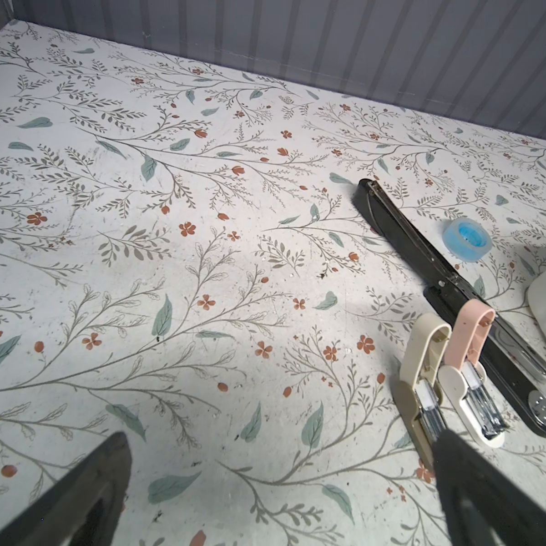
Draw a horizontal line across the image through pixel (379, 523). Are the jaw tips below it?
no

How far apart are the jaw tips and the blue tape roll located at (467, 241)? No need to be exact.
35cm

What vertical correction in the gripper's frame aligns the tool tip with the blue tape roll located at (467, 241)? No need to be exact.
4cm down

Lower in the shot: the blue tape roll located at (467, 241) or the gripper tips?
the gripper tips

